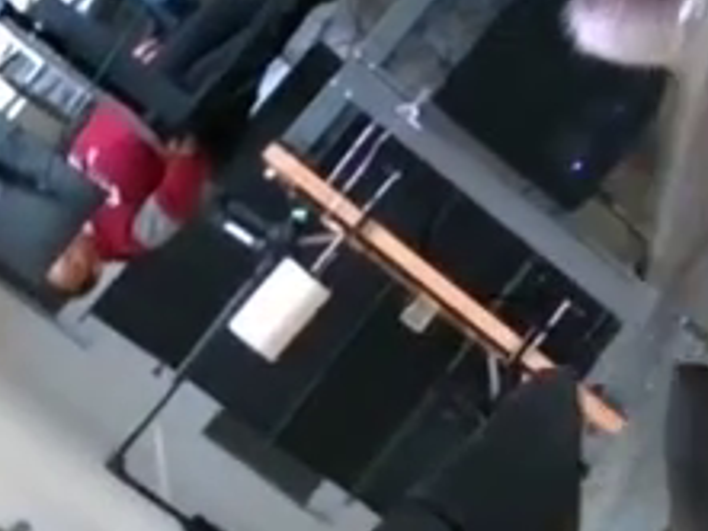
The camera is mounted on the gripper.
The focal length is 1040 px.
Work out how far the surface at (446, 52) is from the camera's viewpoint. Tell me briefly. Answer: 312cm or so.
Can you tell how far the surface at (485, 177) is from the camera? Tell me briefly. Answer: About 302cm.
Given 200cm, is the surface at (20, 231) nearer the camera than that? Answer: no
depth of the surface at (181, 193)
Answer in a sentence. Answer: Its depth is about 347cm.
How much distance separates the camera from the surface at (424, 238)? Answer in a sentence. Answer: It's 321cm away.
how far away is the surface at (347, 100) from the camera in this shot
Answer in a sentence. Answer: That's 313cm.
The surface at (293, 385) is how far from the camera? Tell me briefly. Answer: 352cm.
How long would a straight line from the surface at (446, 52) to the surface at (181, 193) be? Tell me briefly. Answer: 98cm or so.
